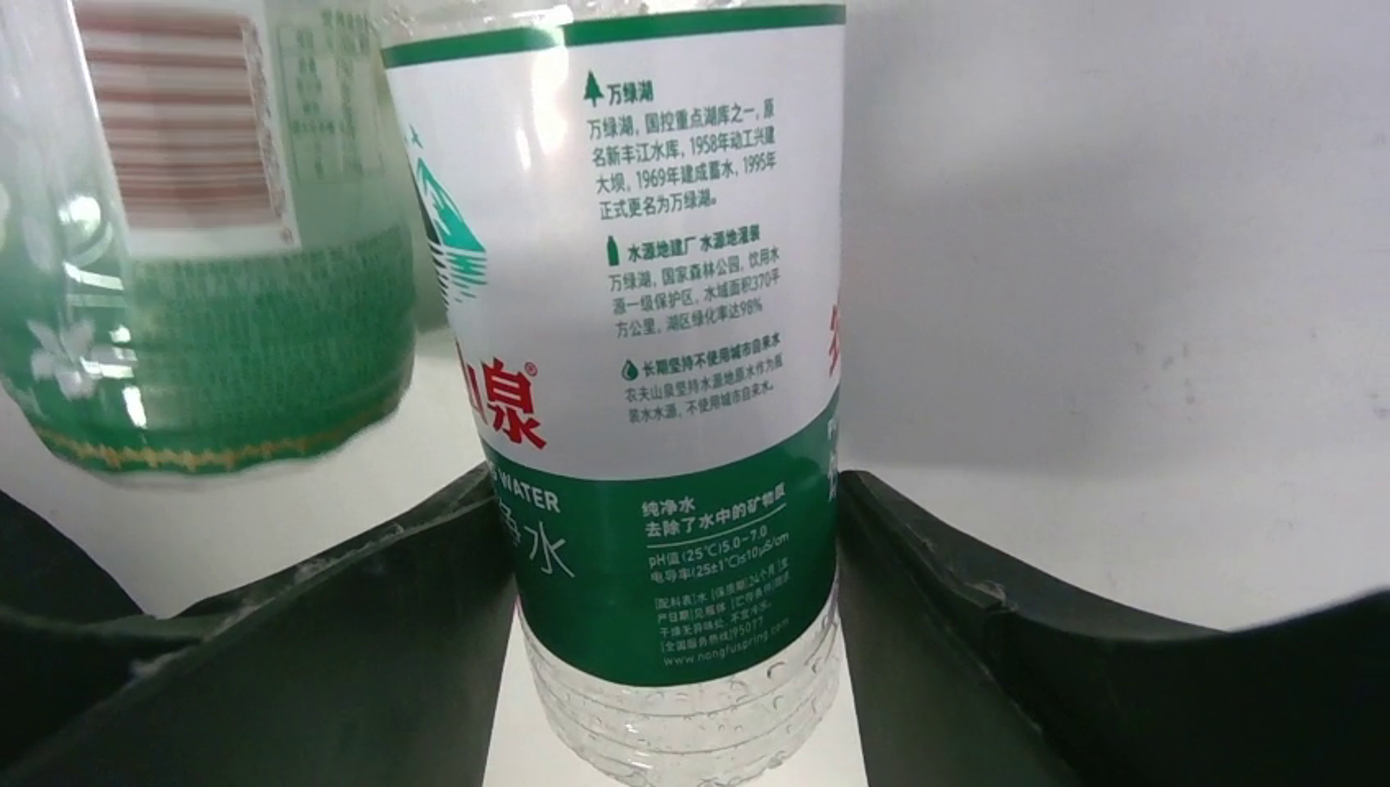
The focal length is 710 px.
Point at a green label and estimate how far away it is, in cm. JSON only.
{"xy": [672, 566], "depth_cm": 9.6}
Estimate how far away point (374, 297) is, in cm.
11.7
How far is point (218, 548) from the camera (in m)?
0.205
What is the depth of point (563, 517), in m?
0.095
